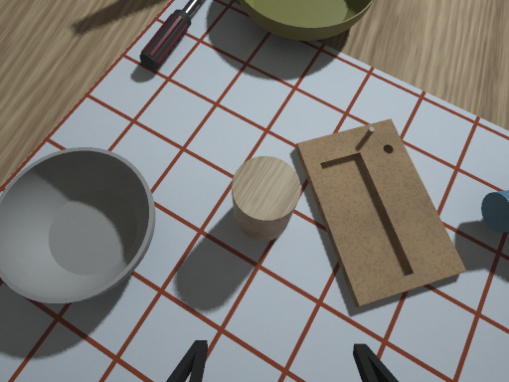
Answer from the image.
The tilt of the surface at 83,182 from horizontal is 46°.
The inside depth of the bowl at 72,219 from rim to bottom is 0.034 m.
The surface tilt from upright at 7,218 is 13°.
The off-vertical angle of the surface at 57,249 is 90°.
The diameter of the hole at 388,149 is 0.008 m.
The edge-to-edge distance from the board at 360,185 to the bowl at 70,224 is 0.122 m.
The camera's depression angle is 70°.
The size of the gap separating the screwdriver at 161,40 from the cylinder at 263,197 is 0.142 m.
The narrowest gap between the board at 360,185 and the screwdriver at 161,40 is 0.142 m.
